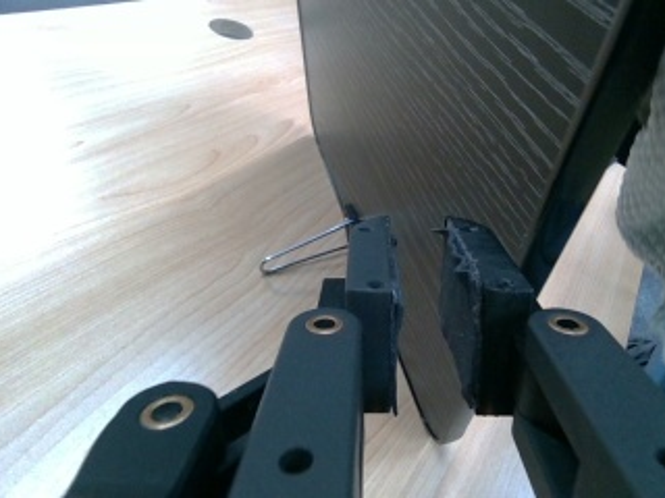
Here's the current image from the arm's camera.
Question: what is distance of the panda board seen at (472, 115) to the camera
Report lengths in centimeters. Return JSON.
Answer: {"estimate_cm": 10.9}

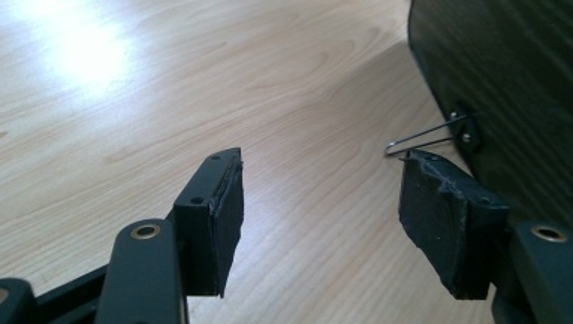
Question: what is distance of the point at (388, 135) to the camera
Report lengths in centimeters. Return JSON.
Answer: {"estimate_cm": 26.3}

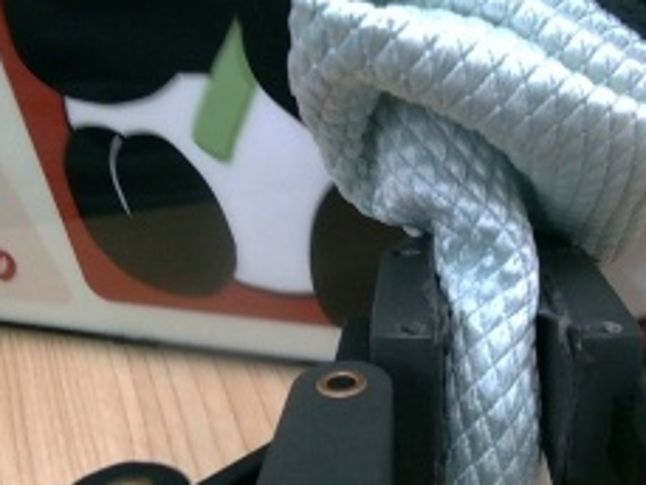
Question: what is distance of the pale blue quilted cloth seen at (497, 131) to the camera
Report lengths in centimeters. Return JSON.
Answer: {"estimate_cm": 7.7}

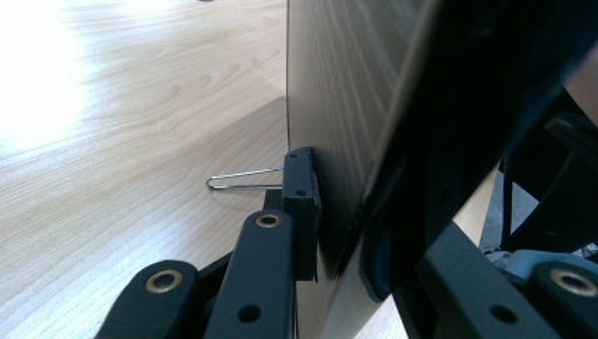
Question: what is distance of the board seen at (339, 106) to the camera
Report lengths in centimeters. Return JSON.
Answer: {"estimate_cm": 7.3}

